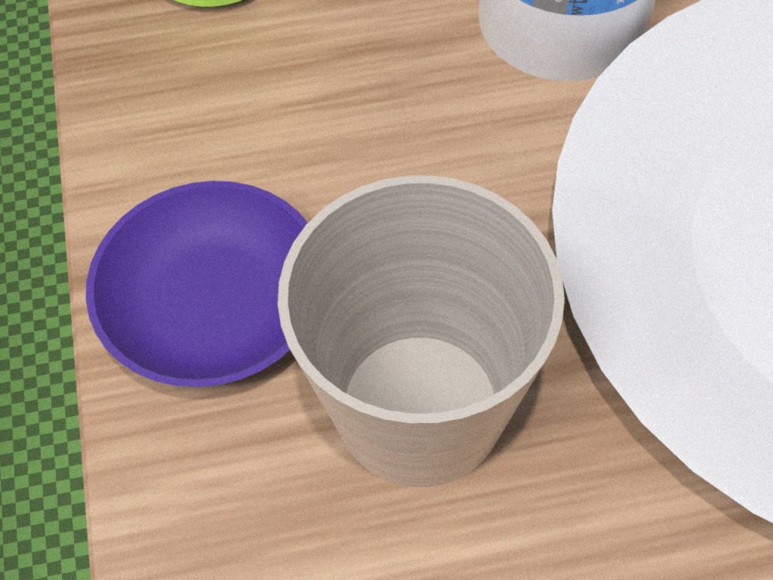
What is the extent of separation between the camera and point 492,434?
371 mm

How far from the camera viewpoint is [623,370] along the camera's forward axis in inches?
15.95

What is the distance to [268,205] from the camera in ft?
1.48

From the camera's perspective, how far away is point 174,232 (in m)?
0.46

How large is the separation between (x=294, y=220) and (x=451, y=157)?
0.252ft

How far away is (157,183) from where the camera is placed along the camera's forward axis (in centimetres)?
47.6

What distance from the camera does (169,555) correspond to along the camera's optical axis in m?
0.40

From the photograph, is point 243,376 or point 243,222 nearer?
point 243,376

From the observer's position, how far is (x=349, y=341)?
41.3 centimetres

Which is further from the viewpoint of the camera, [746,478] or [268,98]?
[268,98]

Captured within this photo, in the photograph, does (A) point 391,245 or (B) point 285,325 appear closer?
(B) point 285,325

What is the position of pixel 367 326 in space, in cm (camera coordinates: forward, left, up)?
(41.7, 0.7, -1.3)

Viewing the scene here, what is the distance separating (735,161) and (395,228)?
0.545ft

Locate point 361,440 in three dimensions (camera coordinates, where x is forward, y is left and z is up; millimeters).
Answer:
(367, 8, -48)

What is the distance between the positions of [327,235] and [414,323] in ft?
0.23

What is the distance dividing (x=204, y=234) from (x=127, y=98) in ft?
0.28

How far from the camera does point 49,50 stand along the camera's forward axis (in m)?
1.40
